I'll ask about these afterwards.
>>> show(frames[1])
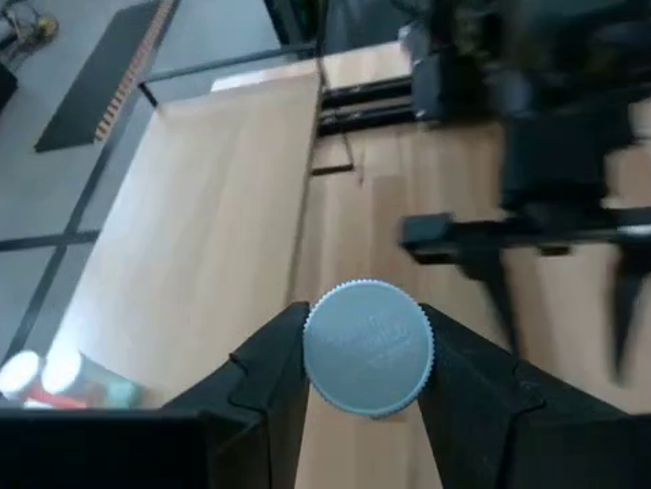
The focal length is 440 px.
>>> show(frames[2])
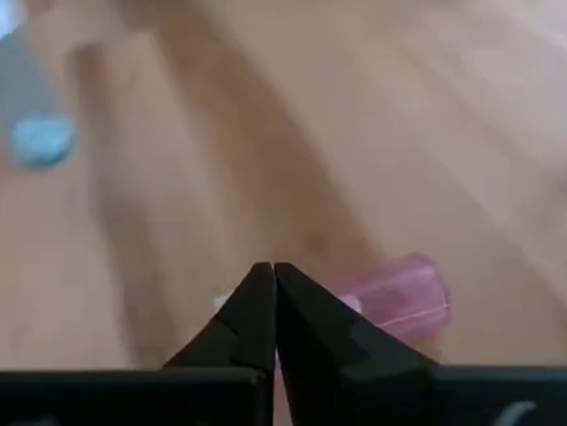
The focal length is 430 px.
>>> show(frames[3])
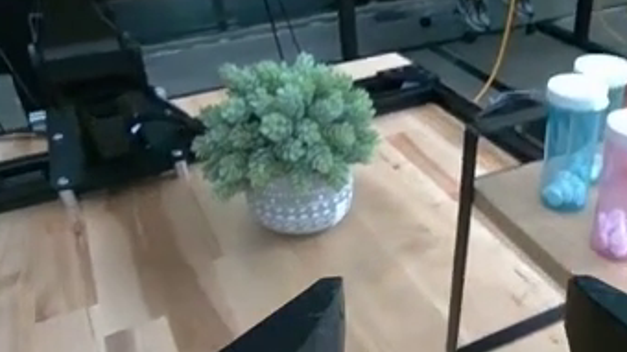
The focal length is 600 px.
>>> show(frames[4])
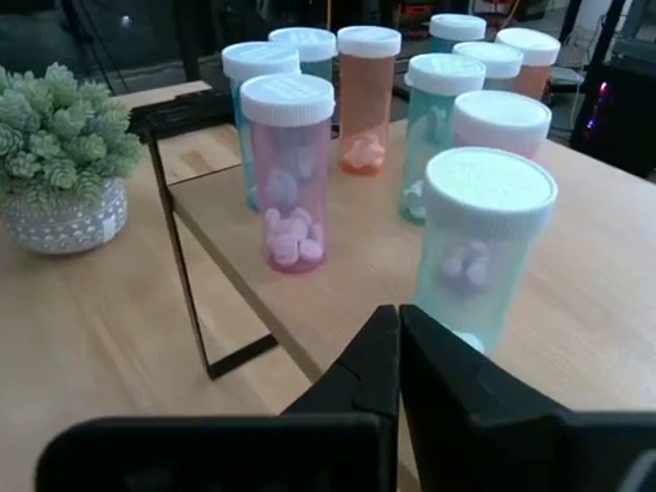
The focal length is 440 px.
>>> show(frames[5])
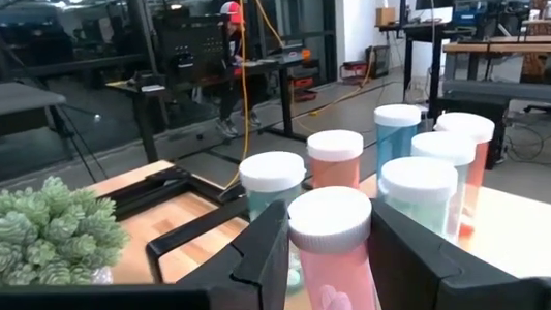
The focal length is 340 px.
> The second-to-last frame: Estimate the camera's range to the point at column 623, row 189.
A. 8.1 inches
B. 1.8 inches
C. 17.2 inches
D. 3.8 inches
A. 8.1 inches
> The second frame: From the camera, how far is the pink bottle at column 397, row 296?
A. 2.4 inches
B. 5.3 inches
B. 5.3 inches
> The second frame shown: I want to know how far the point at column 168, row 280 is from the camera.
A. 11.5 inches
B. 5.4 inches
B. 5.4 inches
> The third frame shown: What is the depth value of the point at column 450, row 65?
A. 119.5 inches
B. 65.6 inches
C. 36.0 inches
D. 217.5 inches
A. 119.5 inches
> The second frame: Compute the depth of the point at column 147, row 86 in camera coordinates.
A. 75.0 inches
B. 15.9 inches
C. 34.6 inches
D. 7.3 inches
D. 7.3 inches
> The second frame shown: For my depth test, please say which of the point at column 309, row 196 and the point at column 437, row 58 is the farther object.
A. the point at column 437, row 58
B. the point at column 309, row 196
A. the point at column 437, row 58
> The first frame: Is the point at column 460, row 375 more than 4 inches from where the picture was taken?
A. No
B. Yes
A. No
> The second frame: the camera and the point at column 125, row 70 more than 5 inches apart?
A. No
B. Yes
B. Yes
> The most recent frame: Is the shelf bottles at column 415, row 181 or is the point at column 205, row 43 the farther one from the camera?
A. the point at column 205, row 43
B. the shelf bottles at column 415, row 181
A. the point at column 205, row 43
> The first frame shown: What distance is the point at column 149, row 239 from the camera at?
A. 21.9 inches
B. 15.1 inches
B. 15.1 inches
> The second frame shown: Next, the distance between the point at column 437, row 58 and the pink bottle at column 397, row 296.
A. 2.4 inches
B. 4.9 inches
B. 4.9 inches
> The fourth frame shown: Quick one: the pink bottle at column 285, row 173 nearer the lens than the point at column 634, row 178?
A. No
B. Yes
B. Yes
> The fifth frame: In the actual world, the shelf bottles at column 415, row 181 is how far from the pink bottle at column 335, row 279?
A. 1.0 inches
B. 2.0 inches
B. 2.0 inches
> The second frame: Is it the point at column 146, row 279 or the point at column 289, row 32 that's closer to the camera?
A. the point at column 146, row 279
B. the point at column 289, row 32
A. the point at column 146, row 279
